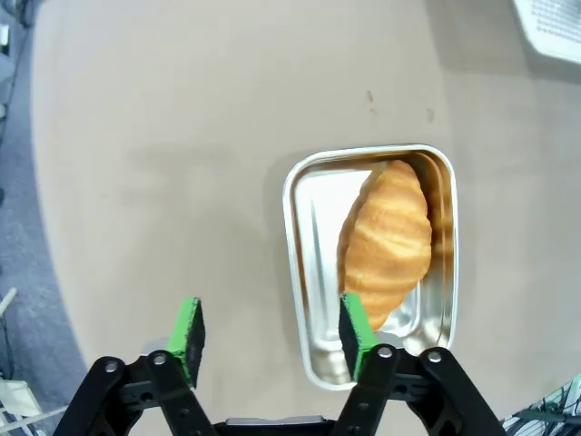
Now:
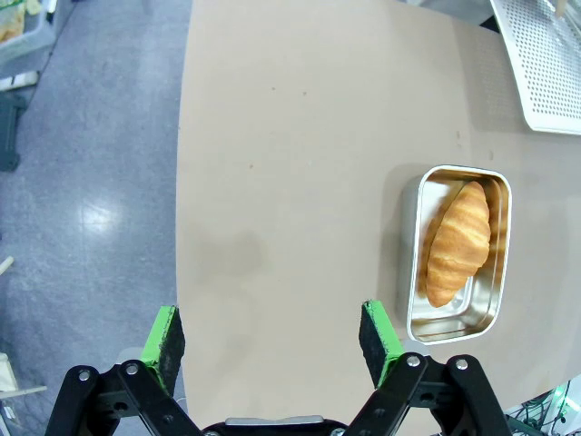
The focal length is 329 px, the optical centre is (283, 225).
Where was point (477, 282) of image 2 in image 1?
[428, 291]
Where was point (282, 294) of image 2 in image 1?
[171, 332]
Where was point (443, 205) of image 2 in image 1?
[361, 198]
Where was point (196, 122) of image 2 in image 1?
[51, 161]
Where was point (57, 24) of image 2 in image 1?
[14, 55]
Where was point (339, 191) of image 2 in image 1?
[208, 206]
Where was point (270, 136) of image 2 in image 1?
[118, 159]
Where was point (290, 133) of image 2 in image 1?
[138, 149]
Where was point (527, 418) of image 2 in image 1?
[545, 403]
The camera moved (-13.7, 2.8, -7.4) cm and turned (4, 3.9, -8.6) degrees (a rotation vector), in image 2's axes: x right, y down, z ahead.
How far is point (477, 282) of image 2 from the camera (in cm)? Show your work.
Match in image 1: (428, 291)
Lens distortion: too large to triangulate
Depth by eye: about 34.6 cm
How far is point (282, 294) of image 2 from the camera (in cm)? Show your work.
Match in image 1: (171, 332)
Lens distortion: too large to triangulate
Depth by eye: about 34.3 cm
